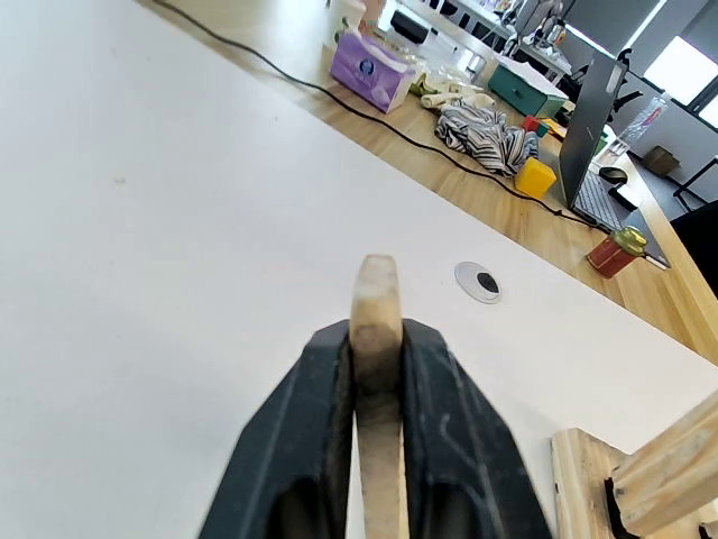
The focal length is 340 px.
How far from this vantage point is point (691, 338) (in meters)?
0.55

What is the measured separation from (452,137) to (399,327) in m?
0.67

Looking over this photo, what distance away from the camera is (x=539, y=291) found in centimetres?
42.6

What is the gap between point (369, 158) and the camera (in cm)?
46.2

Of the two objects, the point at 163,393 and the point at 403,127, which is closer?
the point at 163,393

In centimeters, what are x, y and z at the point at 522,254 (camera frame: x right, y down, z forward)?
(20.9, -5.8, 46.8)

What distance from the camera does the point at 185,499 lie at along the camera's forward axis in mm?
168

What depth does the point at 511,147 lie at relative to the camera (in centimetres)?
67.5

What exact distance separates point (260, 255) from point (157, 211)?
8.4cm

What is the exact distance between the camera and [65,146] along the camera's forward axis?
271 millimetres

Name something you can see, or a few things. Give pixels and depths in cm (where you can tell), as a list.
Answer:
- tissue box (375, 70): 58.5 cm
- yellow block (537, 177): 62.9 cm
- laptop (590, 113)
- striped cloth (485, 134): 66.4 cm

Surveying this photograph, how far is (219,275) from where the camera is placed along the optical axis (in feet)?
0.84

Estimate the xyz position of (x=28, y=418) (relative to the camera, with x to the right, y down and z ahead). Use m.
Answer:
(-0.165, 0.059, 0.162)

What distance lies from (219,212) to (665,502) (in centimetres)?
37.4

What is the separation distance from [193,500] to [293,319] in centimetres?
12.5

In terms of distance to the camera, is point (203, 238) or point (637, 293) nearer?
point (203, 238)

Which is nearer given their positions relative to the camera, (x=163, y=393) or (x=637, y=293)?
(x=163, y=393)

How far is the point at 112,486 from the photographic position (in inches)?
6.29
